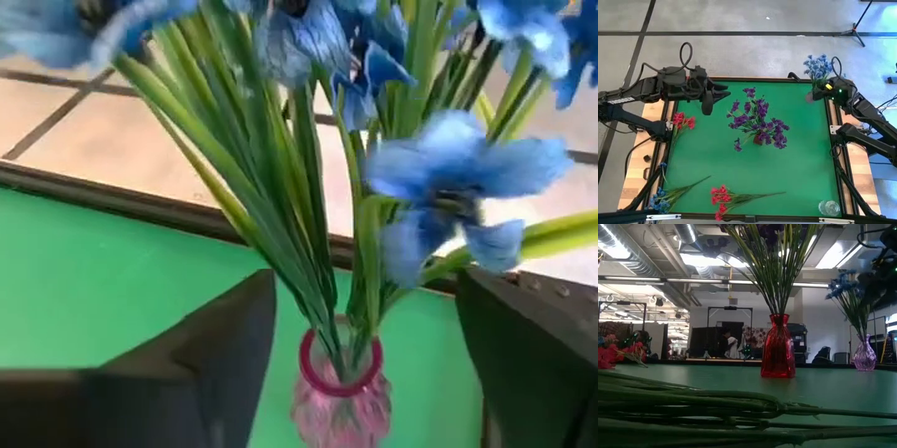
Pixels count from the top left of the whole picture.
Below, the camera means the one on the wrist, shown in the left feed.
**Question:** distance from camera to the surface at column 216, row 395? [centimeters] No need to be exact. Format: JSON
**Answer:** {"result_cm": 7}

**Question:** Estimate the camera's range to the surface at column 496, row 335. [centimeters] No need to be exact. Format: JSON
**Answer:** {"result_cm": 8}

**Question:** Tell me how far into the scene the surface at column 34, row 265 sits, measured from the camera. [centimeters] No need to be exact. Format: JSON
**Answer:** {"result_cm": 37}

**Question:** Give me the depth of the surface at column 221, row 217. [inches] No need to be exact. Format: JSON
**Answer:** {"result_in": 15}

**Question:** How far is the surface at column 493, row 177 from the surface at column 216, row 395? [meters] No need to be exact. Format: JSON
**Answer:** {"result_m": 0.07}

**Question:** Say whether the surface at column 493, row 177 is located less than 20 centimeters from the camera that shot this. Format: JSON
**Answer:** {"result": true}

